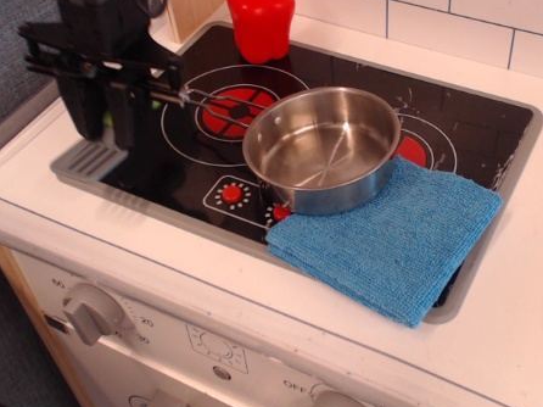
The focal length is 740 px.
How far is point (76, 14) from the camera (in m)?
0.401
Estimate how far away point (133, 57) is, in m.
0.417
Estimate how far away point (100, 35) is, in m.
0.406
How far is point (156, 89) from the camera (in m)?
0.427
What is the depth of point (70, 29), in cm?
41.0
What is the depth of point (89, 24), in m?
0.403
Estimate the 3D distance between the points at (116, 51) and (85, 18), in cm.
2.5
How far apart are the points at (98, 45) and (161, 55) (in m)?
0.034
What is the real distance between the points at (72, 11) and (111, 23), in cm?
2.1
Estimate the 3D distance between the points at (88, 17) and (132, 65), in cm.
3.4
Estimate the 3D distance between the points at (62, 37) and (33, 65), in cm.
3.3
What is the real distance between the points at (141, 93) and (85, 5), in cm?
6.0
